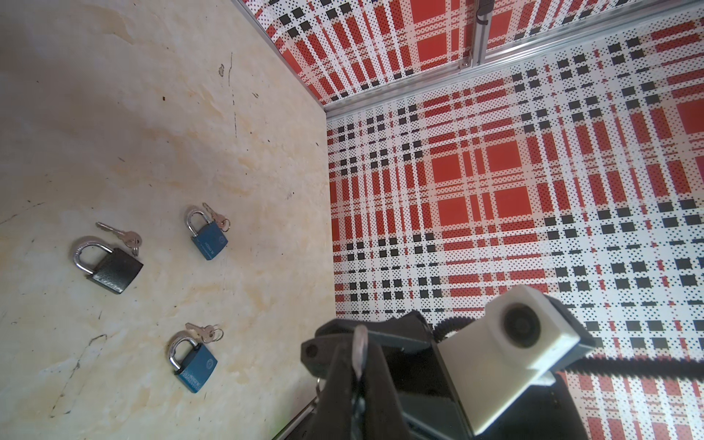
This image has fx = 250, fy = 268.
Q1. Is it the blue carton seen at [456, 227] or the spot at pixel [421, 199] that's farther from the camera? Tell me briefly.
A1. I don't see any blue carton in this image.

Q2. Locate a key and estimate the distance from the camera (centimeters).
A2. [121, 234], 24.9 centimetres

